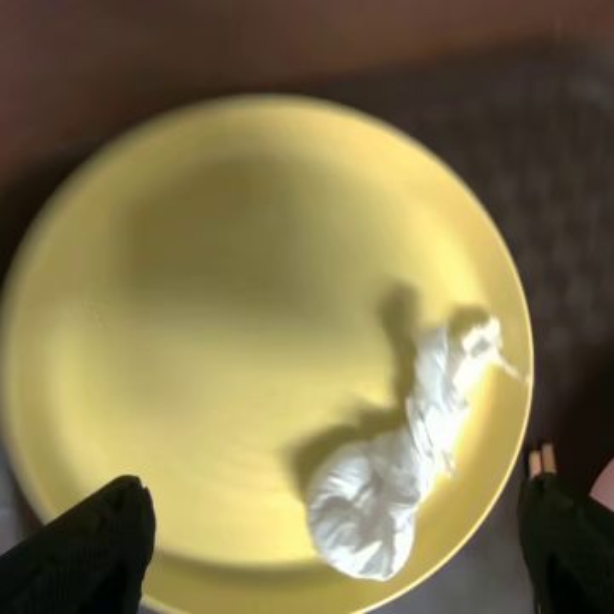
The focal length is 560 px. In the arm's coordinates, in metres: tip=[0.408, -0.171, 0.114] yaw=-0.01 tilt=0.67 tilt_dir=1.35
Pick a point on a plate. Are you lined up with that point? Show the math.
Plate: pixel (246, 254)
Where the gripper would land if lowered straight down: (279, 457)
Offset right in the picture: about -0.015 m
Offset up in the picture: about 0.076 m
Picture right, in the arm's axes = (cos(yaw), sin(yaw)) = (cos(-0.01), sin(-0.01)) = (1.000, -0.010)
Picture up, in the arm's axes = (-sin(yaw), cos(yaw)) = (0.010, 1.000)
Move = offset right * picture right + offset up * picture up = -0.015 * (1.000, -0.010) + 0.076 * (0.010, 1.000) = (-0.014, 0.076) m
New position = tip + move = (0.408, -0.171) + (-0.014, 0.076) = (0.394, -0.095) m
Distance to move = sqrt((-0.014)^2 + 0.076^2) = 0.077 m
Lined up (within 0.02 m)? 0.077 >= 0.02, so no
